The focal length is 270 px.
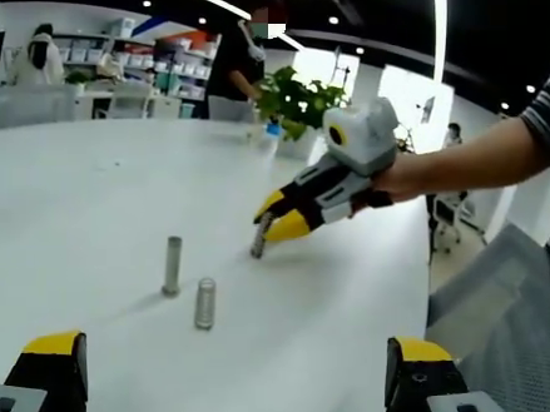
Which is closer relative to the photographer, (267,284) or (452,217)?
(267,284)

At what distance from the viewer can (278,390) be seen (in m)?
0.159

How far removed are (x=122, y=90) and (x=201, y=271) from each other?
9.301ft

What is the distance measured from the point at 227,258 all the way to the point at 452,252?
3679 mm

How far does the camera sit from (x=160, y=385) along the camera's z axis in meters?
0.134

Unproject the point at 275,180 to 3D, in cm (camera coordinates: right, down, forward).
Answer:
(0.0, -5.8, 61.7)

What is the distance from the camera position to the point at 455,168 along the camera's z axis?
0.287m

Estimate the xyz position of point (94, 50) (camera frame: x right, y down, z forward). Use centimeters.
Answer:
(-296.2, -273.1, 317.5)

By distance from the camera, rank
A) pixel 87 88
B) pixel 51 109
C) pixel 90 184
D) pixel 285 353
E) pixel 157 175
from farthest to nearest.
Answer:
pixel 87 88, pixel 51 109, pixel 157 175, pixel 90 184, pixel 285 353

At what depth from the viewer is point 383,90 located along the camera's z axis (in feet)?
14.736

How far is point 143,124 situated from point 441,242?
3749 mm

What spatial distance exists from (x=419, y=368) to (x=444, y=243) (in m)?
3.895

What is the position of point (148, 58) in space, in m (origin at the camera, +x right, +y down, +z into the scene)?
(-2.232, -2.768, 3.934)

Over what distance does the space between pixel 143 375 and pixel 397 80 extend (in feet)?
18.066

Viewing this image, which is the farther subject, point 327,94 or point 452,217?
point 452,217

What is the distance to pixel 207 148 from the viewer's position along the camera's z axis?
75.6 cm

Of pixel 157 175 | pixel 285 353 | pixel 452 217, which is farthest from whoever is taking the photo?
pixel 452 217

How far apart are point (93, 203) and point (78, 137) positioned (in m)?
0.457

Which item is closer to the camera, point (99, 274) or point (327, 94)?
point (99, 274)

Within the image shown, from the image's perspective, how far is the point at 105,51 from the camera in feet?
10.956

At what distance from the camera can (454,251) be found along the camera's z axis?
3043 millimetres

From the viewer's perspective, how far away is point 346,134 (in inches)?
10.40

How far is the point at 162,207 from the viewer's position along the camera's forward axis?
0.360m
